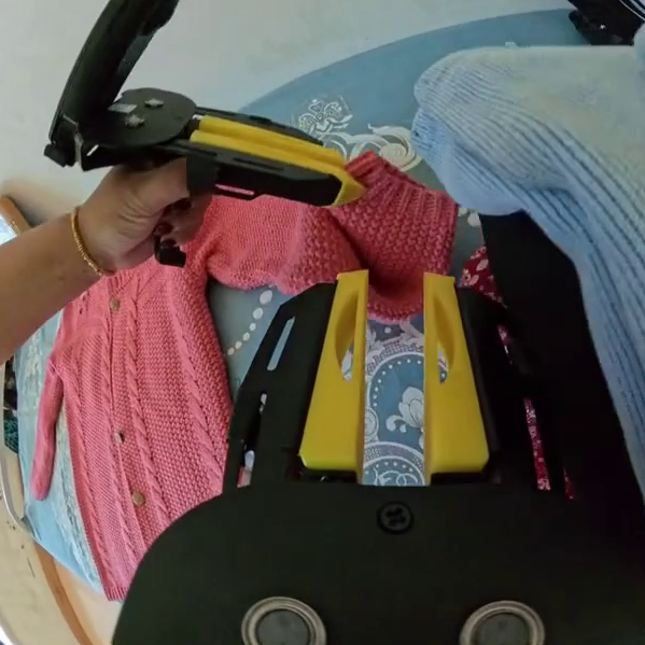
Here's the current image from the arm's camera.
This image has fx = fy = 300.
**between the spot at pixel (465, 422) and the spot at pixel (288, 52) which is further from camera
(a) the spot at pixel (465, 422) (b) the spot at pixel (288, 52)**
b

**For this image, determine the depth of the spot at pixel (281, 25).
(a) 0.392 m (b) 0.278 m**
a

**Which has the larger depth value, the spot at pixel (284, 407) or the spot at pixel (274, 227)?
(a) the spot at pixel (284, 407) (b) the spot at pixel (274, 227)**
b

